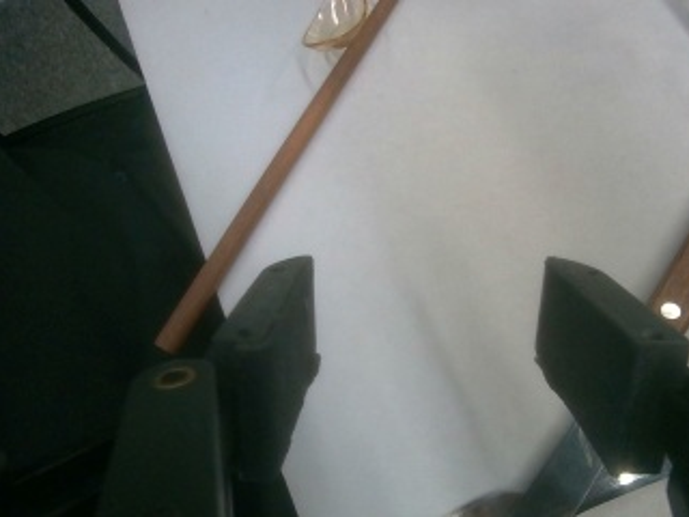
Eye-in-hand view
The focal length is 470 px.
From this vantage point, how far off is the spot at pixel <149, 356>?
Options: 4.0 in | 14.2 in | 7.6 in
7.6 in

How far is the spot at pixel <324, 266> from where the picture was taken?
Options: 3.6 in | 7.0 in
7.0 in

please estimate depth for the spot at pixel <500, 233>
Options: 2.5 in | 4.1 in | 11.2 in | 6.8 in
6.8 in

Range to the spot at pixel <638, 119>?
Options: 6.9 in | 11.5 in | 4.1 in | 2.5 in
6.9 in

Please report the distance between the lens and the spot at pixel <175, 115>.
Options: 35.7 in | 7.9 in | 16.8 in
7.9 in

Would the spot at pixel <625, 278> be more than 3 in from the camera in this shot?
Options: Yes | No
Yes

